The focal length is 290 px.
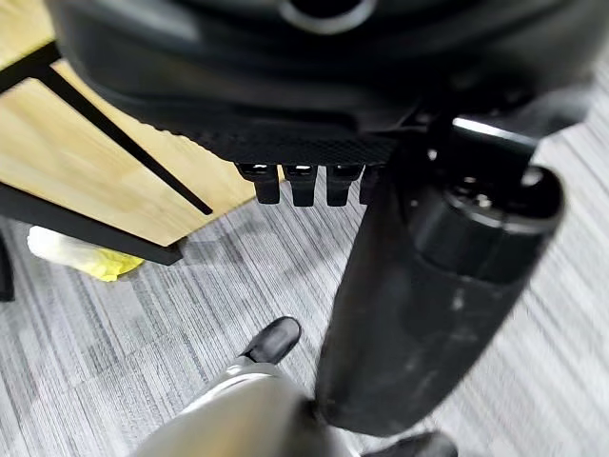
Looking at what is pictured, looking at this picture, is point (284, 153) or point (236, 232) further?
point (236, 232)

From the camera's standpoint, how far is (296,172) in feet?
0.419

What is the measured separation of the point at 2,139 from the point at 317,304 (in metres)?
0.524

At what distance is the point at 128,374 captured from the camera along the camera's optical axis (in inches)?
24.72

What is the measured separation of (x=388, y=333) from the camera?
6.1 centimetres

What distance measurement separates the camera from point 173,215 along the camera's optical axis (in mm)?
519

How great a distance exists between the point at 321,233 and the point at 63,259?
0.509 meters

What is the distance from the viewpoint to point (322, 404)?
0.085 meters

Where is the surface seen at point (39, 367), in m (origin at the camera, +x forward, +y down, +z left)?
(0.644, 0.285, 0.630)

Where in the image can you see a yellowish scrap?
(87, 255)

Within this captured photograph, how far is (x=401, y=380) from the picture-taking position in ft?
0.214

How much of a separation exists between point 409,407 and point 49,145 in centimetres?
38.5

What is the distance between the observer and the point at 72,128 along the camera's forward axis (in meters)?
0.283

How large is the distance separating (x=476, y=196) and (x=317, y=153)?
4.0 cm

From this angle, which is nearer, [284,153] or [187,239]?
[284,153]

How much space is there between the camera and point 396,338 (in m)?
0.060

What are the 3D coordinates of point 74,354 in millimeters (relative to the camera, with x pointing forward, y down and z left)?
(643, 254, 545)

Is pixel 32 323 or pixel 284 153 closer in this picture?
pixel 284 153
